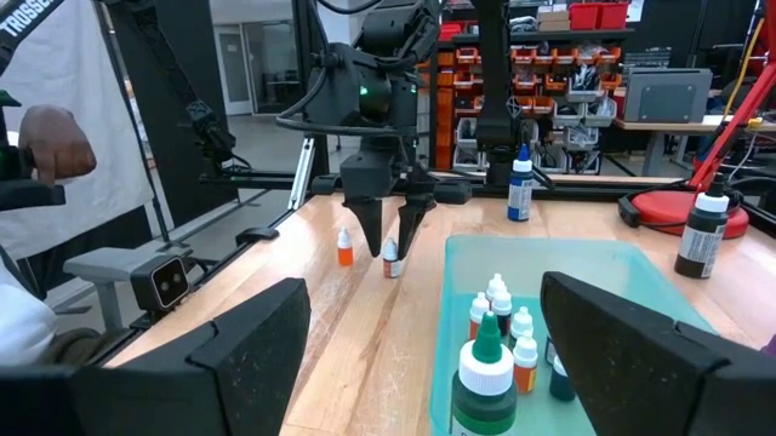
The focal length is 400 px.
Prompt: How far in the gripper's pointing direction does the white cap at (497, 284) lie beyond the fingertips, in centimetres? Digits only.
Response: 22.1

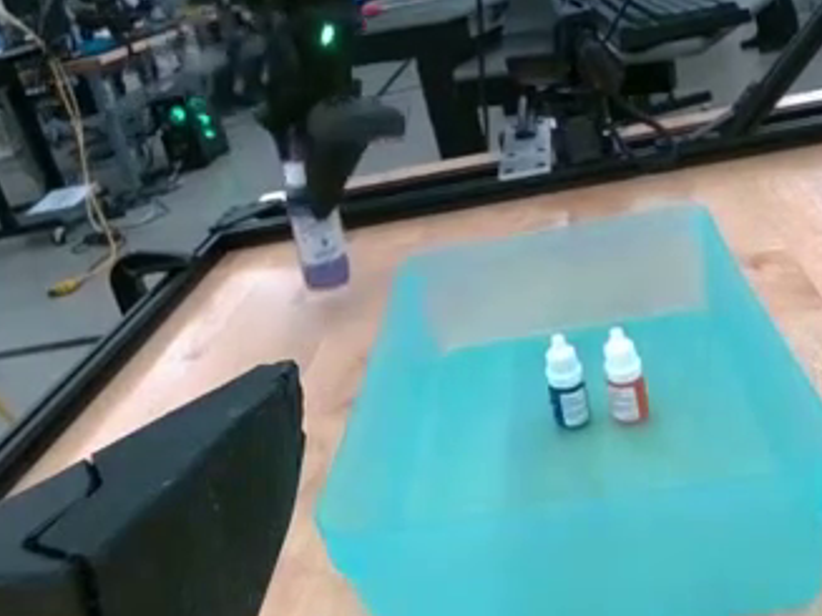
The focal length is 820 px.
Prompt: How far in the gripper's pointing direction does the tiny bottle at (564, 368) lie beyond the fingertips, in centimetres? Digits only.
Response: 26.6

